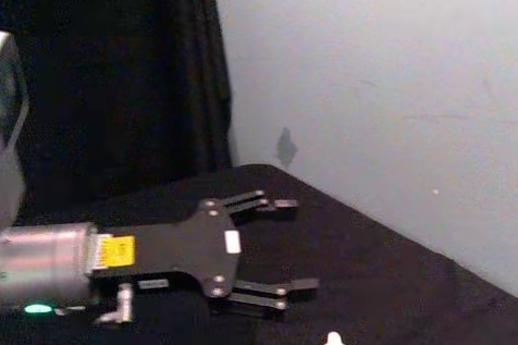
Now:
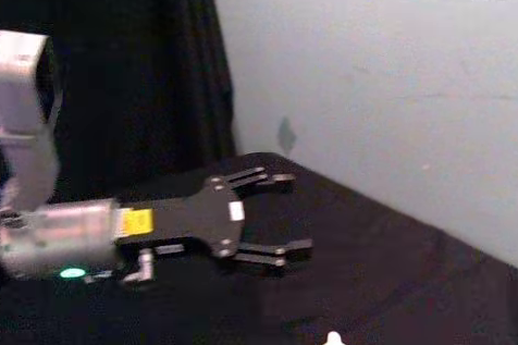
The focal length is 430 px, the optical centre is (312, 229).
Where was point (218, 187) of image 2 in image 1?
[212, 213]
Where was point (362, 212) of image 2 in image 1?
[366, 236]
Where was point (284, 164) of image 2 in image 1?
[284, 181]
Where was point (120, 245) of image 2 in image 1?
[95, 279]
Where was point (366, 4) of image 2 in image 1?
[380, 15]
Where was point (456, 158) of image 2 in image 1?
[472, 185]
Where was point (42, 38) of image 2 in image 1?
[3, 36]
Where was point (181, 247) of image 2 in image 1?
[167, 282]
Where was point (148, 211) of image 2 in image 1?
[131, 239]
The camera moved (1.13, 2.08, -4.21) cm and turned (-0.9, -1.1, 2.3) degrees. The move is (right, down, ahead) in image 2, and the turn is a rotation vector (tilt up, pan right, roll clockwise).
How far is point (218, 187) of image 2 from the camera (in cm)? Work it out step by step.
Same point in image 1: (212, 213)
Lens distortion: small
Corrected for the turn = (212, 213) rotated by (0.9, 1.1, -2.3) degrees = (220, 210)
Shift in y = 210 - 187 = 23 px
Pixels from centre = 210 - 229 = -19 px
Depth = (focal length · move down - pixels from centre · move ahead) / shift = (430 · 2.08 - (-19) · (-4.21)) / 23 = (894.4 - 79.99) / 23 = 814.41 / 23 = 35.4 cm
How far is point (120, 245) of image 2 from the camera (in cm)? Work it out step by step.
Same point in image 1: (95, 279)
Lens distortion: small
Corrected for the turn = (95, 279) rotated by (0.9, 1.1, -2.3) degrees = (108, 280)
Shift in y = 280 - 245 = 35 px
Pixels from centre = 280 - 229 = 51 px
Depth = (focal length · move down - pixels from centre · move ahead) / shift = (430 · 2.08 - 51 · (-4.21)) / 35 = (894.4 - (-214.71)) / 35 = 1109.11 / 35 = 31.7 cm
